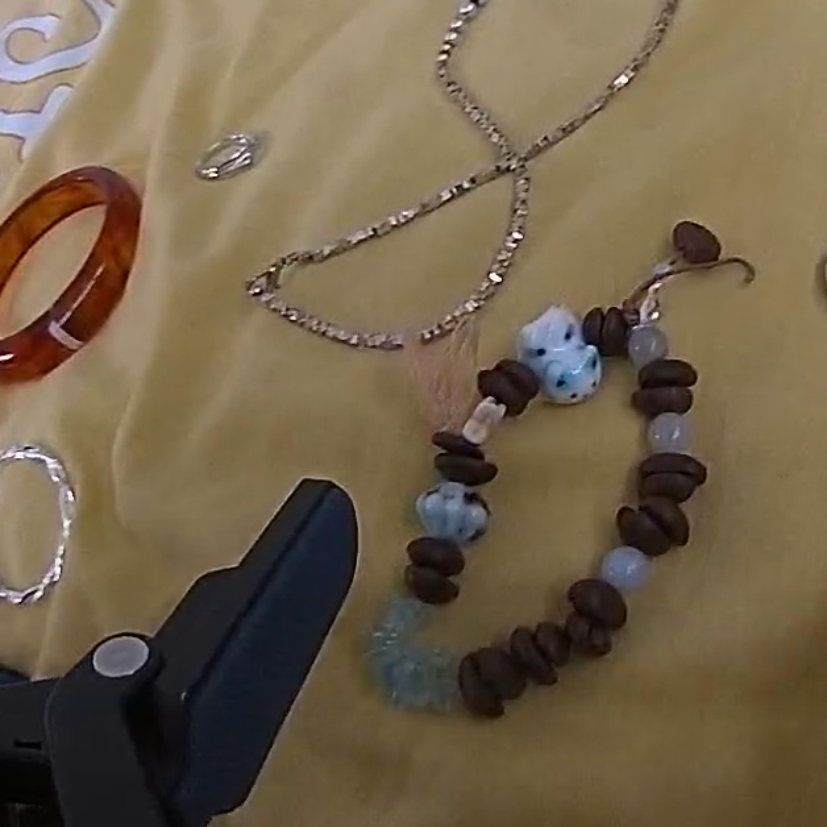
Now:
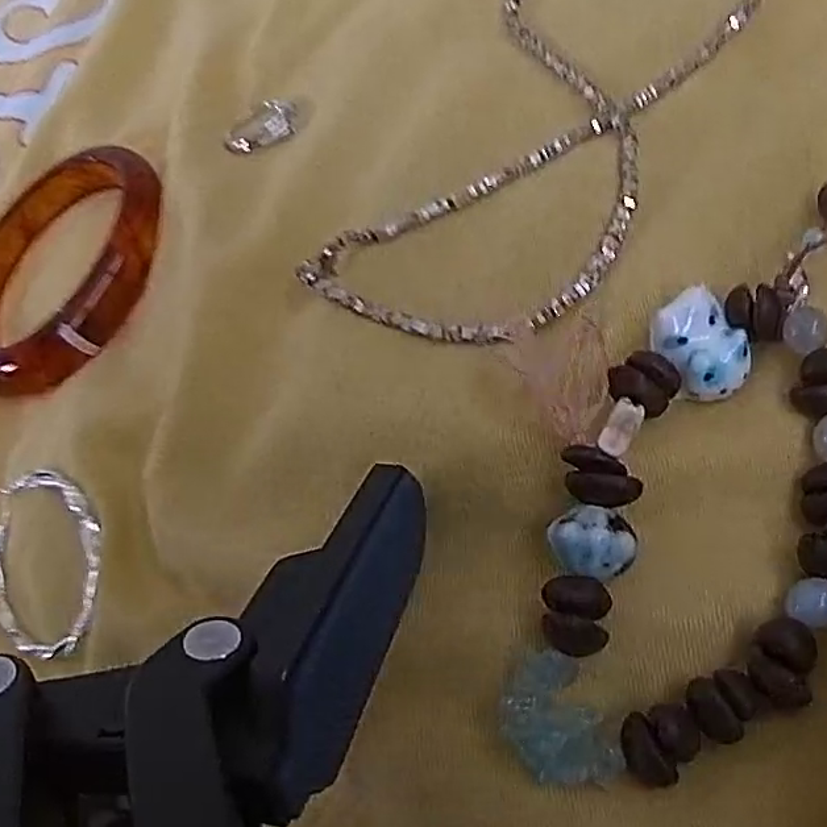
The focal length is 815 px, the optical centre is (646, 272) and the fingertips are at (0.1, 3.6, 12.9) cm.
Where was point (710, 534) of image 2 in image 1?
[555, 511]
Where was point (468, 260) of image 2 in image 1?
[382, 279]
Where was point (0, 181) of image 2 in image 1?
[0, 192]
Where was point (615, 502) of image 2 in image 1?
[474, 481]
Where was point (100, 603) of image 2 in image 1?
[69, 559]
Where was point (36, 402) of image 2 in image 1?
[24, 387]
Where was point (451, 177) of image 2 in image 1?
[376, 208]
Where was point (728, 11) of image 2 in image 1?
[622, 66]
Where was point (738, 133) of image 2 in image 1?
[617, 175]
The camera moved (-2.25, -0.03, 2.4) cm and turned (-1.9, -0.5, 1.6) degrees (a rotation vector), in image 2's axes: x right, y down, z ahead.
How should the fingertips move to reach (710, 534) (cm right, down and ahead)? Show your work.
Match in image 1: (555, 511)
Lens distortion: small
With the camera's turn undone = (555, 511) rotated by (1.9, 0.5, -1.6) degrees = (569, 484)
Shift in x = 569 − 710 = -141 px
Pixels from centre = 569 − 646 = -77 px
Depth = (focal length × move right − pixels from centre × move ahead) ÷ shift = (815 × (-2.25) − (-77) × 2.4) ÷ (-141) = (-1833.75 − (-184.8)) ÷ (-141) = -1648.95 ÷ (-141) = 11.7 cm
Right of the camera ≈ 0.9 cm
Down from the camera ≈ 3.9 cm
Offset = (right, down, depth) − fingertips = (0.9, 3.9, 11.7) − (0.1, 3.6, 12.9) = (0.8, 0.3, -1.2) cm
Between the fingers? yes
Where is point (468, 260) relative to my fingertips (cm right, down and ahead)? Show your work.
Match in image 1: (382, 279)
Lens distortion: too large to triangulate
Estimated depth ≈ 14.6 cm
Right of the camera = (x − centre x) × depth ÷ focal length = (468 − 646) × 14.6 ÷ 815 = -3.2 cm
Down from the camera = (y − centre y) × depth ÷ focal length = (260 − 272) × 14.6 ÷ 815 = -0.2 cm
Offset = (right, down, depth) − fingertips = (-3.2, -0.2, 14.6) − (0.1, 3.6, 12.9) = (-3.3, -3.8, 1.7) cm
Between the fingers? no
